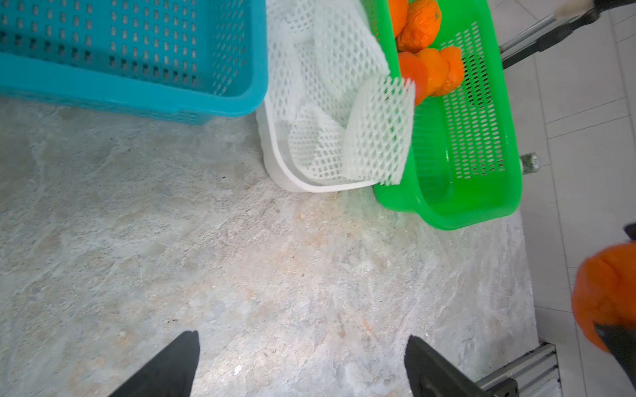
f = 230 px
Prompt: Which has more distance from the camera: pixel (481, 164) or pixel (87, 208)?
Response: Pixel (481, 164).

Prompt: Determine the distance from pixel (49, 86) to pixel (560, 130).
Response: 880 mm.

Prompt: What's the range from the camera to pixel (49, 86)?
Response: 114 mm.

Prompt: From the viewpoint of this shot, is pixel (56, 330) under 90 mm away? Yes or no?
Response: No.

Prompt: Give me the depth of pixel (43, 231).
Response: 170 mm.

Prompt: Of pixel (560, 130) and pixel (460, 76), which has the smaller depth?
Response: Pixel (460, 76).

